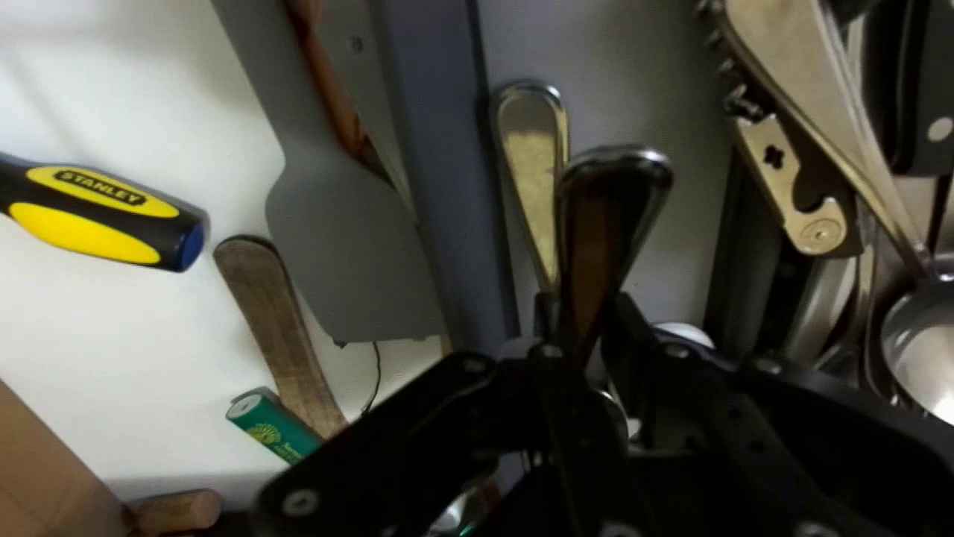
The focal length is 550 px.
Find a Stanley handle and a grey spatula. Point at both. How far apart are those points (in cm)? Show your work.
Stanley handle: pixel (105, 212), depth ≈ 19.0 cm
Grey spatula: pixel (350, 254), depth ≈ 20.9 cm
Gap across the image ≈ 8.2 cm
Depth gap = 20.9 - 19.0 = 1.9 cm
Total distance = √(gap across the image² + depth gap²) = √(8.2² + 1.9²) = 8.4 cm
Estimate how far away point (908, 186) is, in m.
0.181
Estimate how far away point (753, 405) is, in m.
0.100
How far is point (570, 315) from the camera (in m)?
0.150
